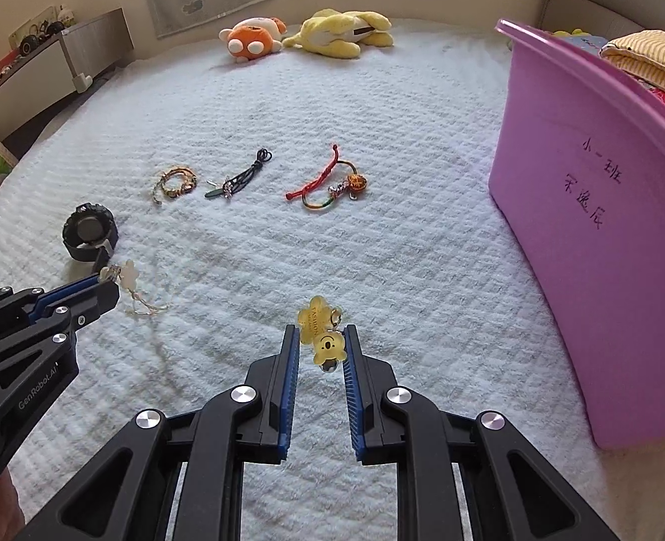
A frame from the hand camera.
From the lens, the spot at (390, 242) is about 260 mm away.
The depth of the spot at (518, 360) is 195 mm.
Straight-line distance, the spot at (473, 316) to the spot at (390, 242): 94 mm.
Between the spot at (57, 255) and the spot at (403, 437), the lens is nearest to the spot at (403, 437).
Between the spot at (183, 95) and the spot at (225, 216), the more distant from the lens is the spot at (183, 95).
